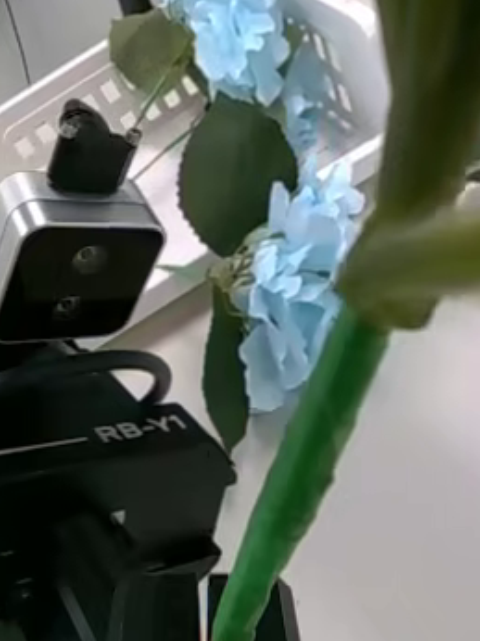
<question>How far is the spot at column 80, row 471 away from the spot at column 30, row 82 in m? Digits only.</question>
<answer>2.156</answer>
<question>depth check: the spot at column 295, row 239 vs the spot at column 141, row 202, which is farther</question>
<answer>spot at column 295, row 239</answer>
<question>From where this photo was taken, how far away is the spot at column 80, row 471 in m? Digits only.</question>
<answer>0.191</answer>
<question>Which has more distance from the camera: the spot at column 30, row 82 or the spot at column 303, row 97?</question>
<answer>spot at column 30, row 82</answer>
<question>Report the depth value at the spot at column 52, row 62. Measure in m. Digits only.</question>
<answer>2.114</answer>
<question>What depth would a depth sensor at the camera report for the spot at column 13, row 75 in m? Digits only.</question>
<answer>2.075</answer>
